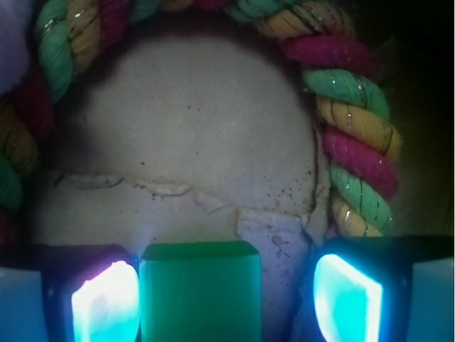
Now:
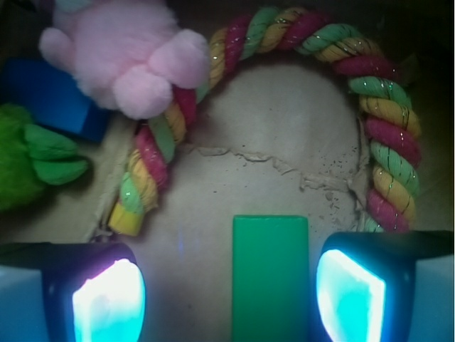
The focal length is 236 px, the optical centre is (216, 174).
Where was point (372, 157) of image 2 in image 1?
[334, 188]
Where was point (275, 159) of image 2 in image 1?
[197, 192]
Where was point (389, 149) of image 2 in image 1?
[362, 183]
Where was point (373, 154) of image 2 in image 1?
[335, 184]
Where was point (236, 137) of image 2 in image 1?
[134, 155]
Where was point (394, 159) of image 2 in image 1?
[369, 199]
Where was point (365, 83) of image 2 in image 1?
[334, 81]
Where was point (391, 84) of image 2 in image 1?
[371, 86]
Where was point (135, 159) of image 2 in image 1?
out of view
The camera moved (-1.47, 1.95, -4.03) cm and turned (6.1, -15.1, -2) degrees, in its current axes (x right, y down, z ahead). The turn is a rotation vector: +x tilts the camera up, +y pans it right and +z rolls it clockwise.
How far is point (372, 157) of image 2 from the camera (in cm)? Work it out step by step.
In image 1: (334, 188)
Lens distortion: too large to triangulate
Depth ≈ 9.8 cm
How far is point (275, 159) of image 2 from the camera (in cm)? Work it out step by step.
In image 1: (197, 192)
Lens distortion: small
Corrected for the turn = (197, 192) rotated by (-6.1, 15.1, 2) degrees = (259, 219)
Shift in y = 219 - 159 = 60 px
Pixels from centre = 219 - 174 = 45 px
Depth = (focal length * move down - pixels from centre * move ahead) / shift = (236 * 1.95 - 45 * (-4.03)) / 60 = (460.2 - (-181.35)) / 60 = 641.55 / 60 = 10.7 cm
